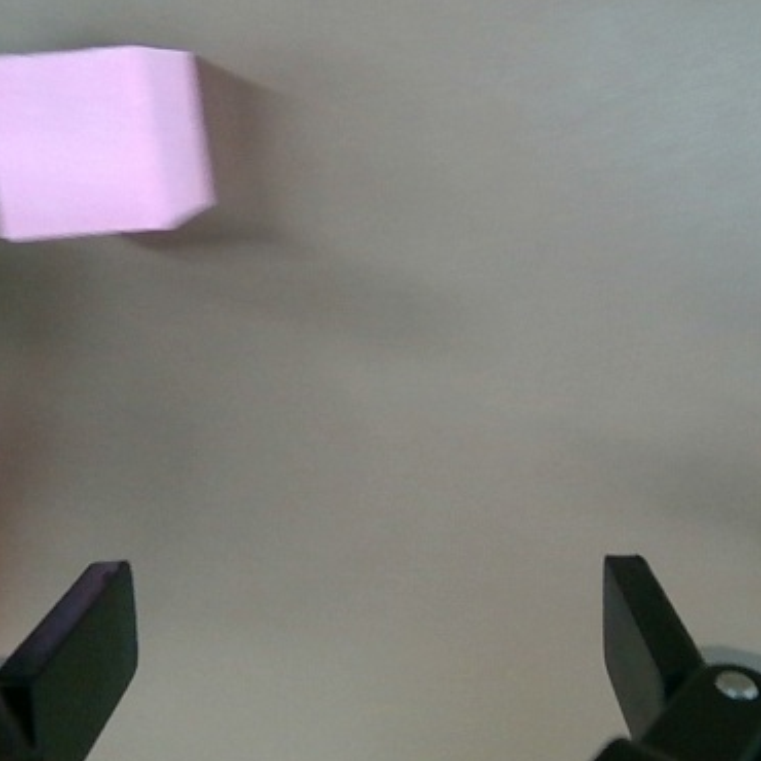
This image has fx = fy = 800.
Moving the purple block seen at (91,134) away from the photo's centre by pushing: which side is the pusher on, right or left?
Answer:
right
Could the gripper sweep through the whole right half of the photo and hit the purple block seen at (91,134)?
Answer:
no
